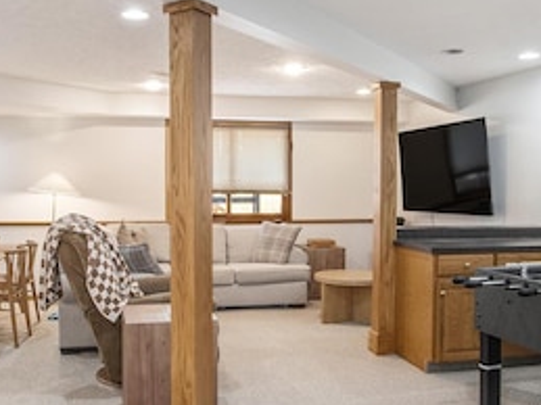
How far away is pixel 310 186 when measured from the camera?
7.77 meters

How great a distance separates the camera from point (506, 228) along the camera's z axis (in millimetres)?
5314

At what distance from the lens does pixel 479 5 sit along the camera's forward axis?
3570 millimetres

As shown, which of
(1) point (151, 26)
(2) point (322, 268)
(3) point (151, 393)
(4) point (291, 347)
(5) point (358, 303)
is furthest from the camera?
(2) point (322, 268)

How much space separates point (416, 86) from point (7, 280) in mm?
3841

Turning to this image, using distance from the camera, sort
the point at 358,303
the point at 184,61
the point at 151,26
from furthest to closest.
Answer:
the point at 358,303, the point at 151,26, the point at 184,61

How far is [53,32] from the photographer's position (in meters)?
4.12

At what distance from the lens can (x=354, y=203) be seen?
788 cm

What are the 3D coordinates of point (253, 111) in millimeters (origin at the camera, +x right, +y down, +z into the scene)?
(-220, -1113, 7383)

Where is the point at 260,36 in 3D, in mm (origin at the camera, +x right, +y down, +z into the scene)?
(-65, -910, 3303)

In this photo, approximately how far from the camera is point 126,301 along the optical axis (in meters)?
4.14

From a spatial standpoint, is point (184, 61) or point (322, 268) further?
point (322, 268)

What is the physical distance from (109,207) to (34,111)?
57.5 inches

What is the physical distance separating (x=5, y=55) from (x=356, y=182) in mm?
4533

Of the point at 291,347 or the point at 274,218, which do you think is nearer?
the point at 291,347

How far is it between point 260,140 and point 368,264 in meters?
2.08

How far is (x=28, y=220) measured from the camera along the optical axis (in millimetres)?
7140

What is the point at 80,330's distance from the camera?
486 cm

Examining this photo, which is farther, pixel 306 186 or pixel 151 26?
pixel 306 186

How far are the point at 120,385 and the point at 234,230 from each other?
10.8 feet

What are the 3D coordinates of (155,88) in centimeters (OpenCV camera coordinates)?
(-127, -125, 660)

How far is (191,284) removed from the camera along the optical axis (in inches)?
109

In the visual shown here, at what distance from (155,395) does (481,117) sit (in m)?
4.06
